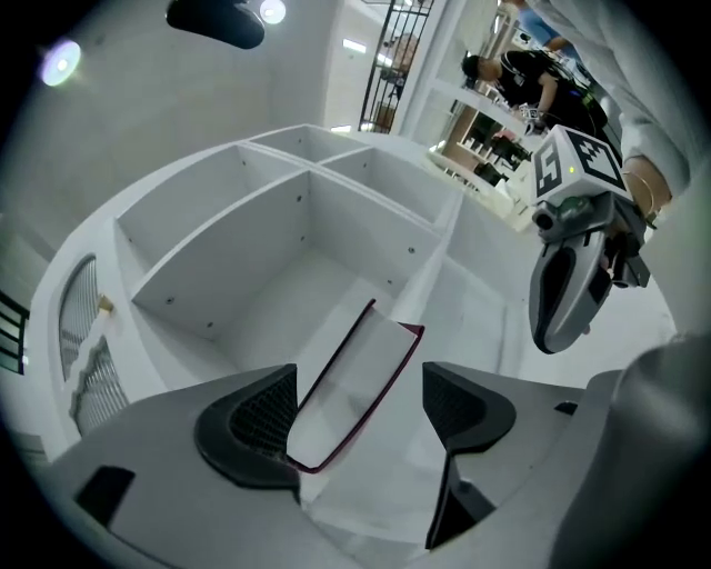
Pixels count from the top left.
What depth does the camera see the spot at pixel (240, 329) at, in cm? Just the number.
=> 34.9
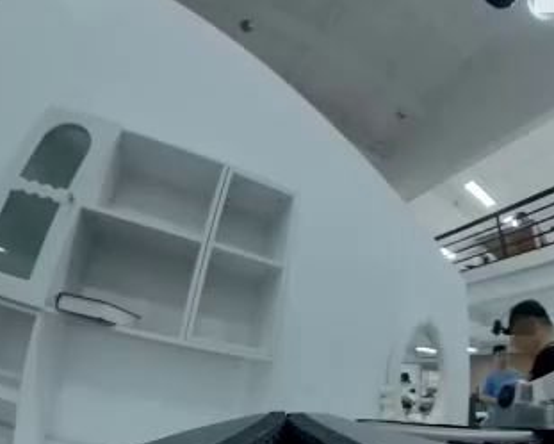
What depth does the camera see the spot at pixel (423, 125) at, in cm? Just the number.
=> 443.6
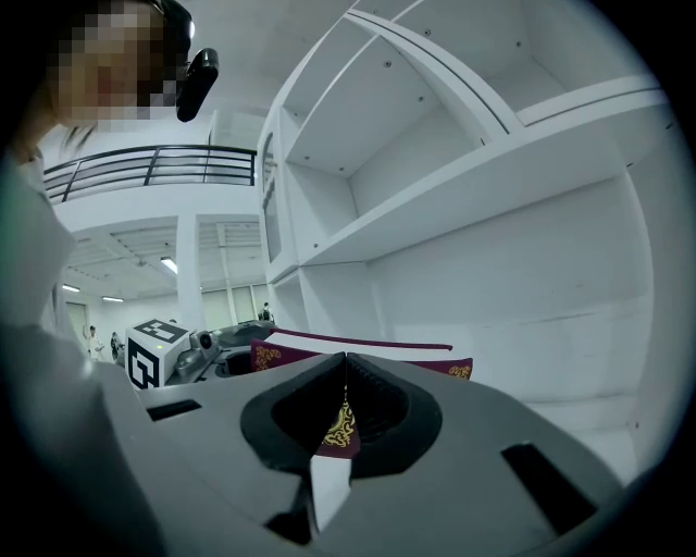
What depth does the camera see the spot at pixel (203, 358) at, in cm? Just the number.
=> 13.9
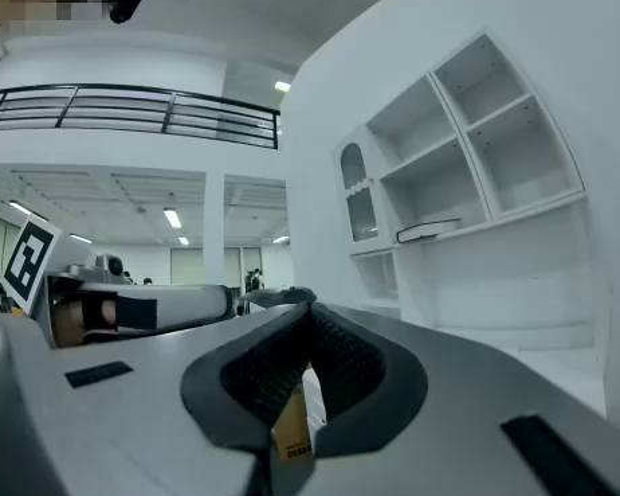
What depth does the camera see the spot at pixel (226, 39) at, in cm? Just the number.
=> 206.7
